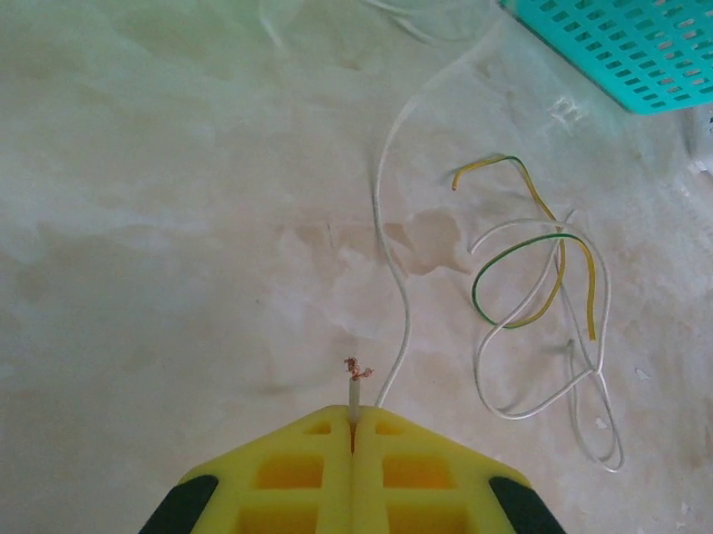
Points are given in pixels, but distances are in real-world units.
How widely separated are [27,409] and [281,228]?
80 mm

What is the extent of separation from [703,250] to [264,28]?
13.74 inches

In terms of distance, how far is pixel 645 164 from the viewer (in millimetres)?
304

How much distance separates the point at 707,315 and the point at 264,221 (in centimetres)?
32.6

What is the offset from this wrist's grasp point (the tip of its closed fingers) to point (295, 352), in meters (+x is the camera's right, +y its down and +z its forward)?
(-0.017, -0.009, 0.040)

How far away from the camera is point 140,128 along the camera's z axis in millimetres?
124

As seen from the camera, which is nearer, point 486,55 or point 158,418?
point 158,418

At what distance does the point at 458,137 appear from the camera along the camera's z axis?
0.653 ft

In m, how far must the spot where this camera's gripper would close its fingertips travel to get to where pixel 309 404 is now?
0.041

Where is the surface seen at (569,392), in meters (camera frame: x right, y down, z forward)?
(0.102, 0.056, 0.201)

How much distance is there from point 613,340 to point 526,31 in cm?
18.3

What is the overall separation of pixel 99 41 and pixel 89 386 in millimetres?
95

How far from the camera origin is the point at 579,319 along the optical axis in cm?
21.8

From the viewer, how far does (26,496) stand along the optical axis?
94mm

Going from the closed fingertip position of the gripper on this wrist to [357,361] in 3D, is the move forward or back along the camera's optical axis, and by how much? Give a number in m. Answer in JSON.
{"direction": "forward", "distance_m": 0.051}

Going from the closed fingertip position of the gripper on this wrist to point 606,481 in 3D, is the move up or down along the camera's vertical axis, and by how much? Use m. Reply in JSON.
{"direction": "down", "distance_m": 0.064}

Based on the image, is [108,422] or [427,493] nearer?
[427,493]

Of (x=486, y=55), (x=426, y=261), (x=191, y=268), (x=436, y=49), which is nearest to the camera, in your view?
(x=191, y=268)

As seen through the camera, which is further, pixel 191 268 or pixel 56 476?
pixel 191 268

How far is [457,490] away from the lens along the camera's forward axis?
0.202 ft

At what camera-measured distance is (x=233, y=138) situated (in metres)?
0.139

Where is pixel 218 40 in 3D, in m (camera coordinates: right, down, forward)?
(-0.043, -0.076, 0.144)

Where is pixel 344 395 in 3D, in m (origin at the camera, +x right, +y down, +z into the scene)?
(-0.001, 0.040, 0.140)

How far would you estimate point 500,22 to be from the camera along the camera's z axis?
241 mm

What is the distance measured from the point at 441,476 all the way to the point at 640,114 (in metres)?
0.331

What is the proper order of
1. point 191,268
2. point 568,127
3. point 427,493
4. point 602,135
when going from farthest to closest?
point 602,135 → point 568,127 → point 191,268 → point 427,493

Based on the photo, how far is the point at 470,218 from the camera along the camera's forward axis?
191 millimetres
